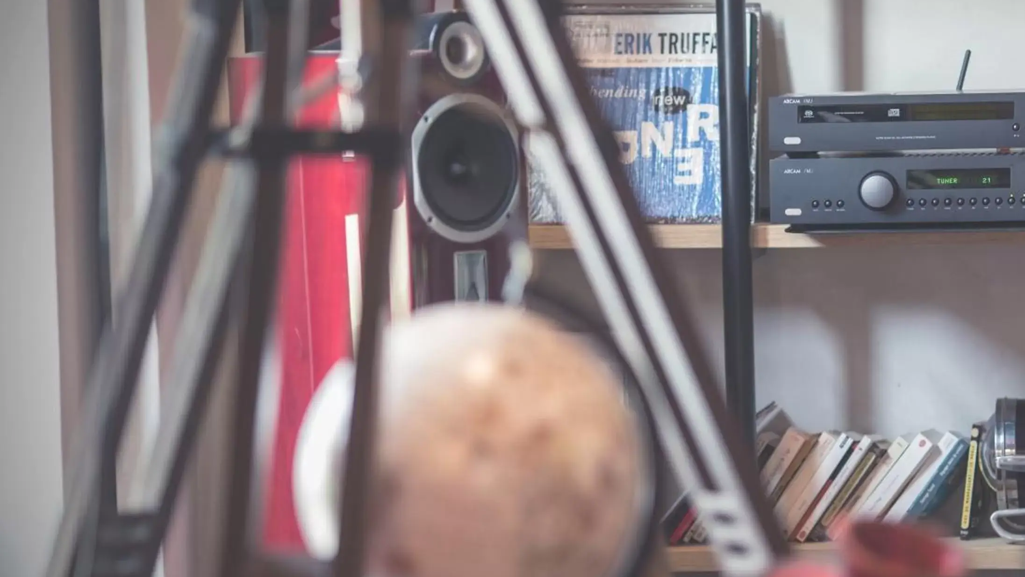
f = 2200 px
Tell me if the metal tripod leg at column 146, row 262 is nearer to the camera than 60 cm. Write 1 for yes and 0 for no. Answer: 0
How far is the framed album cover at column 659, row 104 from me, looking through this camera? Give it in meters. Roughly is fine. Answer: 3.64 m
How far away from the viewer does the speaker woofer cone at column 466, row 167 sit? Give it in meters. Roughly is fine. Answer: 2.54 m
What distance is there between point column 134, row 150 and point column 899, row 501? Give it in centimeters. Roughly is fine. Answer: 132 cm
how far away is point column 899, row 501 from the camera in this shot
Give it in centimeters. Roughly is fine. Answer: 355 cm
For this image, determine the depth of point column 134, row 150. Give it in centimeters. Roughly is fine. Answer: 309 cm
